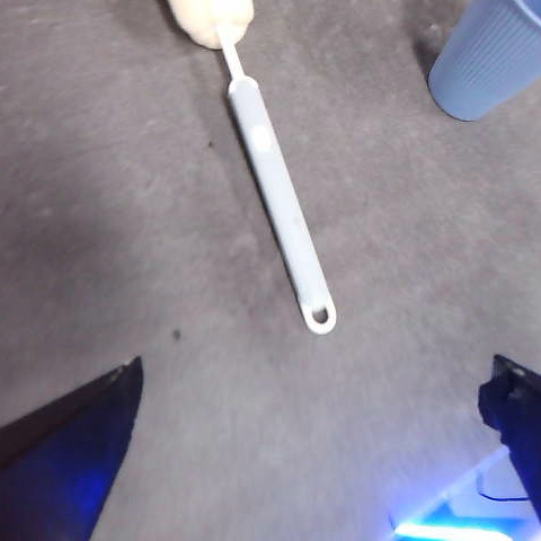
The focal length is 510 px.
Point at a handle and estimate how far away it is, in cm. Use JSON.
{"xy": [245, 95], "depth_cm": 31.8}
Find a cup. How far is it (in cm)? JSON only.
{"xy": [505, 42], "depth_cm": 31.2}
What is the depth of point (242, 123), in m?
0.316
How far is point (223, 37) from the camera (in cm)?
32.9
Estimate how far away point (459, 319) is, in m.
0.347
